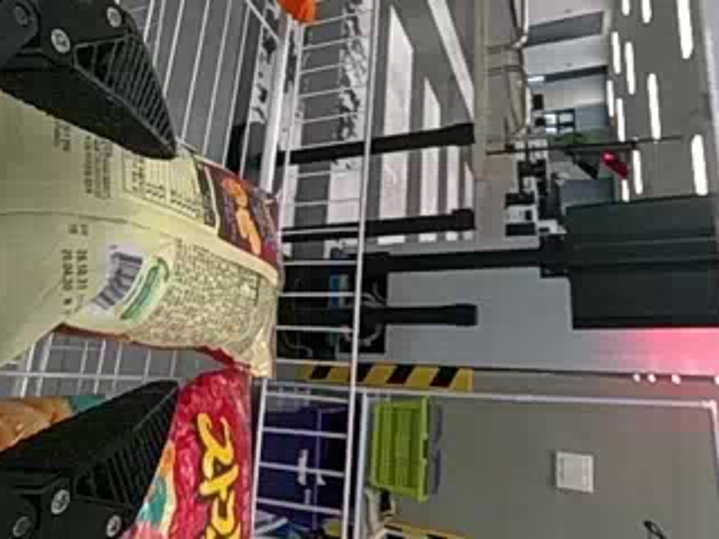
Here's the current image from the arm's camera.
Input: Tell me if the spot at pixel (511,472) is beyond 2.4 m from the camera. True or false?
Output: False.
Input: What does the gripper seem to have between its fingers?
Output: A cream-coloured snack bag
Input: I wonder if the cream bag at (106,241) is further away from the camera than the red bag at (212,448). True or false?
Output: False.
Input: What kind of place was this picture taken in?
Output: It looks like a large indoor workspace with ceiling lights, seen from over a white wire basket or rack.
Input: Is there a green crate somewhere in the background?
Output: Yes, there is.
